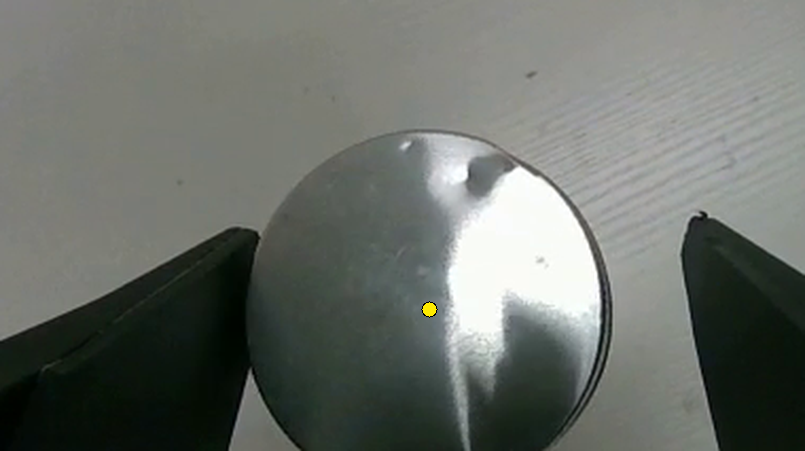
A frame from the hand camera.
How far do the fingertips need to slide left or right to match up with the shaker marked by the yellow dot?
I'd say 0.6 cm left.

